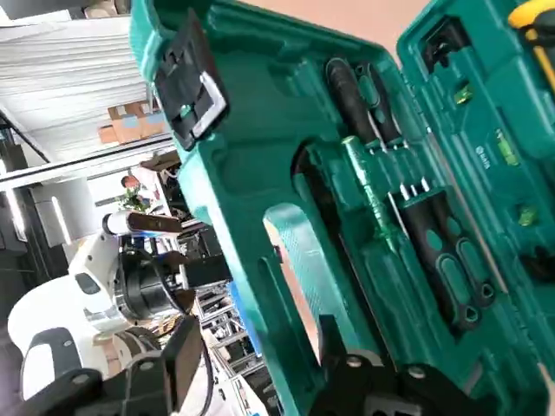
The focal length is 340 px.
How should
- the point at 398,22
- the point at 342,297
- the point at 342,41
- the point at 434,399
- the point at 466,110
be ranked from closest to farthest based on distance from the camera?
the point at 434,399 < the point at 342,297 < the point at 342,41 < the point at 466,110 < the point at 398,22

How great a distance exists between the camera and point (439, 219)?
9.69 inches

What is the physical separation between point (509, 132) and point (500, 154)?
2.0 centimetres

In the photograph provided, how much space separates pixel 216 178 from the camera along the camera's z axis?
150 mm

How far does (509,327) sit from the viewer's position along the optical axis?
0.912ft

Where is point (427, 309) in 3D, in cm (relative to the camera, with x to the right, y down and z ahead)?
(9.5, 6.4, 21.4)

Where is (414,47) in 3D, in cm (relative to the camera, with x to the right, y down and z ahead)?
(12.8, -15.2, 31.2)

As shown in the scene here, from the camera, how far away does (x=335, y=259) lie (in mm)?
183

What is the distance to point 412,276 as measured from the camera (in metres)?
0.21

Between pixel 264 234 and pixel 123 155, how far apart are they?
44.81 inches

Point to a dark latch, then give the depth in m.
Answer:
[192,86], 0.144 m

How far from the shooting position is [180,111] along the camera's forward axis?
0.15 meters

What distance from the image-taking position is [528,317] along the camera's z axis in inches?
11.09

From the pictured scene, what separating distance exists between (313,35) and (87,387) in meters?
0.23

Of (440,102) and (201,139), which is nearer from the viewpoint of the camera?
(201,139)

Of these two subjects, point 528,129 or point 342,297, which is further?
point 528,129

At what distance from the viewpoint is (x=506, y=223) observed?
0.948 ft

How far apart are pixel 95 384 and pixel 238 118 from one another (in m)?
0.13
